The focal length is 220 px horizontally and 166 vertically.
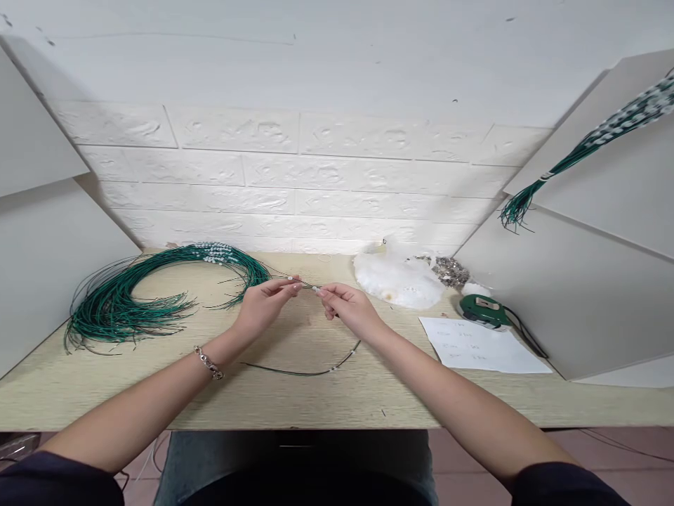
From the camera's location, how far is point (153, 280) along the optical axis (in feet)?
1.27

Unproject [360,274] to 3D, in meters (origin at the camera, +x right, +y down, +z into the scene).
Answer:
(0.045, 0.058, 0.470)

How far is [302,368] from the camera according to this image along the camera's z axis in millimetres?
300

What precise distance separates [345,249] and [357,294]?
0.26 meters

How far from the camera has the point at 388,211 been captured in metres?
0.49

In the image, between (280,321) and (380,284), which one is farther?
(380,284)

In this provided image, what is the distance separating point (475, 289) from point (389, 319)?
205 mm

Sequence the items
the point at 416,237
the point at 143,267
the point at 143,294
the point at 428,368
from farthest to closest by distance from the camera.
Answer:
1. the point at 416,237
2. the point at 143,267
3. the point at 143,294
4. the point at 428,368

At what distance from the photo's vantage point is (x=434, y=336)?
1.284ft

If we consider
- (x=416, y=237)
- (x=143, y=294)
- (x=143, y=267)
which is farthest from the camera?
(x=416, y=237)

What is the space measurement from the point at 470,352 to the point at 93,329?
571 millimetres

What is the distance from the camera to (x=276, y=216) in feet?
1.51

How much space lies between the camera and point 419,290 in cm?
46.0

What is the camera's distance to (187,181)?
0.37 meters

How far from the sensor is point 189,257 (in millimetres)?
435

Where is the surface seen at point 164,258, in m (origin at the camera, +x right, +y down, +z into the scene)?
(-0.364, 0.015, 0.423)

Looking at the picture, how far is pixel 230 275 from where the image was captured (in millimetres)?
417

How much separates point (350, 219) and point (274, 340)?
0.34 metres

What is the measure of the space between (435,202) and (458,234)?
14.0 centimetres

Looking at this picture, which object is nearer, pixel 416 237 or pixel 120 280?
pixel 120 280

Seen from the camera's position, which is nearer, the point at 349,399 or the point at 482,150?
the point at 349,399

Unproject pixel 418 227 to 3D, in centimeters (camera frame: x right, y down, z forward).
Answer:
(17.9, -7.7, 54.1)

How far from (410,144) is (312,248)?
0.32m
